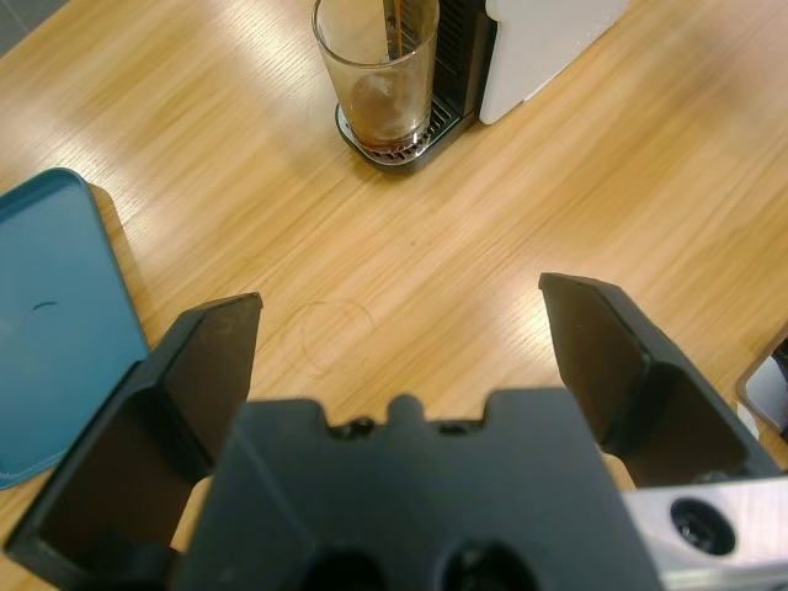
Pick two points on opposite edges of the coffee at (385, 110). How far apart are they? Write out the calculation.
Actual size ≈ 5.3 cm
Edges: (351, 110), (427, 110)
Size in the image = 427 - 351 = 76 px
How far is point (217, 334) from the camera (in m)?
0.094
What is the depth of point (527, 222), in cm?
28.6
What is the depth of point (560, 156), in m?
0.294
